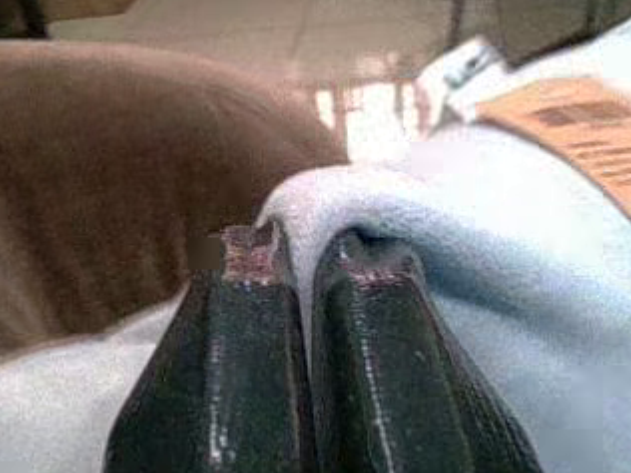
Along the camera's viewing axis, pixel column 84, row 324 is 66.9 cm out.
Depth comparison of pixel column 290, row 286 and pixel column 200, row 166: the farther is pixel column 200, row 166.
The segment joining pixel column 310, row 126 and pixel column 404, row 434 has a length of 66.0 cm.
Of pixel column 404, row 434 and pixel column 576, row 364, the one in front from the camera's view is pixel column 404, row 434.
